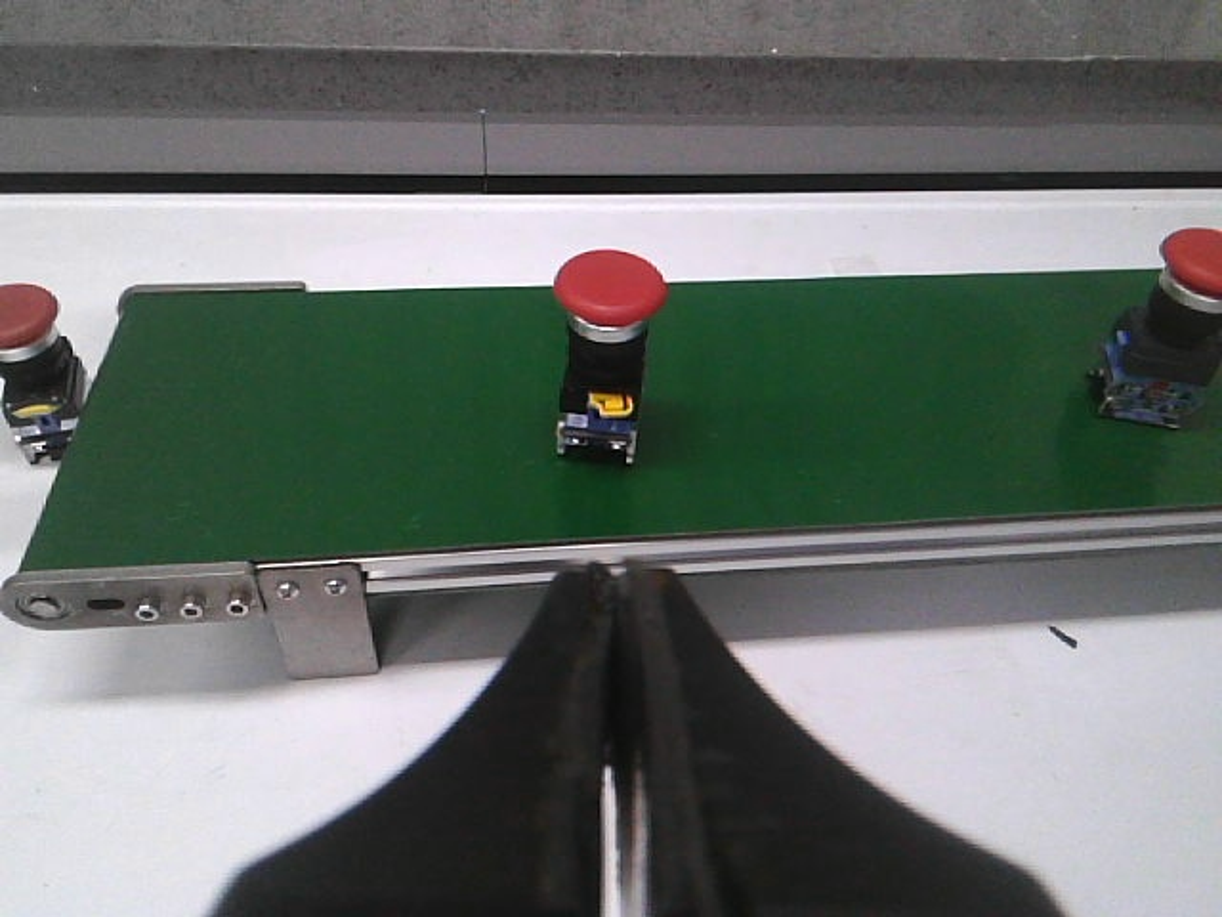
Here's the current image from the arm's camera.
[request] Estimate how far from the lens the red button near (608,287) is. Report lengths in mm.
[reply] Roughly 316 millimeters from the viewpoint.
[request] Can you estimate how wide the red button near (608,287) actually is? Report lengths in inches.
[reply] It measures about 1.5 inches.
